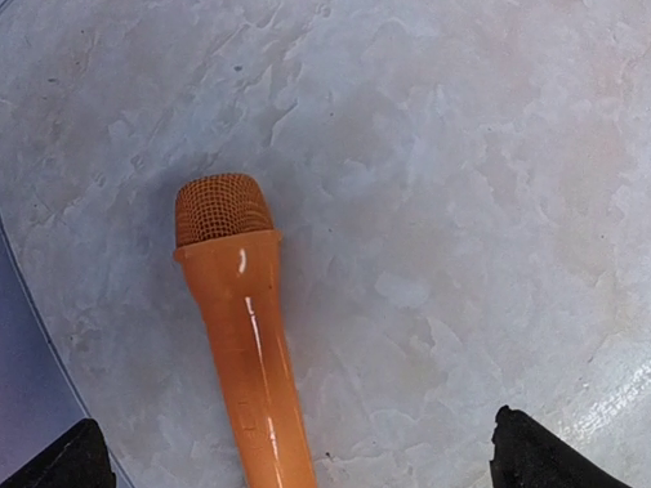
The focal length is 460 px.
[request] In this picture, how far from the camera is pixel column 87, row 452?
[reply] approximately 8.5cm
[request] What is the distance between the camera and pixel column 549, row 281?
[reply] approximately 20.2cm
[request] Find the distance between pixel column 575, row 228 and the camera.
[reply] approximately 20.1cm
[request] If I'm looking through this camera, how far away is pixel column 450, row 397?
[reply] approximately 20.8cm
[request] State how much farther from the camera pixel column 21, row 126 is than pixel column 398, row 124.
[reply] approximately 4.7cm
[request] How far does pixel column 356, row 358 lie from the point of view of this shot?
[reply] approximately 21.7cm
